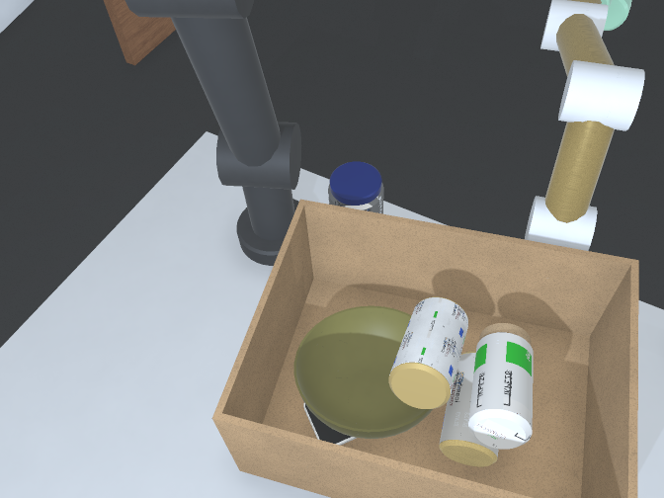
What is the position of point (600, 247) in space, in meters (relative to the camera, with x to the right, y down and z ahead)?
(0.784, -0.004, 1.888)

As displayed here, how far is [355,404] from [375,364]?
6.6 centimetres

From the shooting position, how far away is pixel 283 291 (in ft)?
2.56

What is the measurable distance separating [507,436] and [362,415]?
0.19 meters

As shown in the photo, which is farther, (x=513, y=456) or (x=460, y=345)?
(x=513, y=456)

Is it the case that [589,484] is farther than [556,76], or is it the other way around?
[556,76]

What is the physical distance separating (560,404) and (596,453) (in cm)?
9.8

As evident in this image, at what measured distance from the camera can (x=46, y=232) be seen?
2026 mm

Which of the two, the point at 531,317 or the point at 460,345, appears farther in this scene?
the point at 531,317

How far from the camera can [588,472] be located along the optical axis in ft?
2.39

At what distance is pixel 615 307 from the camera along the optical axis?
2.481 feet

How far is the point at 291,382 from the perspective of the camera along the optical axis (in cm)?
83.7

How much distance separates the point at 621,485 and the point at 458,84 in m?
1.94

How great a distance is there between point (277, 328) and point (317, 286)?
0.15 m

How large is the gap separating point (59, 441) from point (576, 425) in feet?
2.13

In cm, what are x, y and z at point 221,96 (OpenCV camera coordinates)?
(-11.6, -16.0, 66.1)

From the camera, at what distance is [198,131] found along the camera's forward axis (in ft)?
7.45

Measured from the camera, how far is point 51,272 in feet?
6.33

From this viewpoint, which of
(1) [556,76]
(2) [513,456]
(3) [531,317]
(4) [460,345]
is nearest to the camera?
(4) [460,345]

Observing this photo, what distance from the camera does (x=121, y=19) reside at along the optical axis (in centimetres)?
235.8

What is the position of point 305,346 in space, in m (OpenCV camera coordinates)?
(-0.033, 0.123, 0.799)

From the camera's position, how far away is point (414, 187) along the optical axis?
6.768 ft

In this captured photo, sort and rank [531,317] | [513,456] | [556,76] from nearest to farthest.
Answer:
[513,456] < [531,317] < [556,76]
